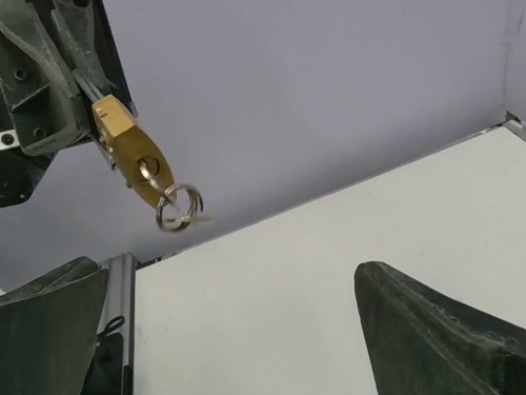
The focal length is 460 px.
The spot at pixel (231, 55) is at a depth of 68.4 cm.
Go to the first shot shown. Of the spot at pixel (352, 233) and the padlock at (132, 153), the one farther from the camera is the spot at pixel (352, 233).
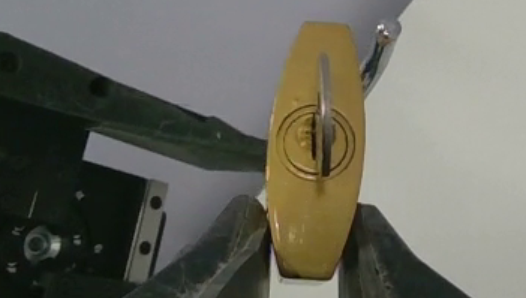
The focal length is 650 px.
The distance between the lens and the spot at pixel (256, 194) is 86.4 cm.
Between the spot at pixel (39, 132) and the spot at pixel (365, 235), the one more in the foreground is the spot at pixel (365, 235).
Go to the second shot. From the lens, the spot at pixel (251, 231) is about 11.3 cm away.
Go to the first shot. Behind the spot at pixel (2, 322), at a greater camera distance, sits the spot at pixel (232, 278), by 65.0 cm.
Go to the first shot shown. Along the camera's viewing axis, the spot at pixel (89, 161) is 73.3 cm out.
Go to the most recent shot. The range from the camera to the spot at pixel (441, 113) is 64.0 cm.
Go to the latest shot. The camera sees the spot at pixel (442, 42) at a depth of 68.2 cm.
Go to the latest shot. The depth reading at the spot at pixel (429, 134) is 64.0 cm.
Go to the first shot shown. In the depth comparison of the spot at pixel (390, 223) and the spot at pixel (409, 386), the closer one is the spot at pixel (409, 386).
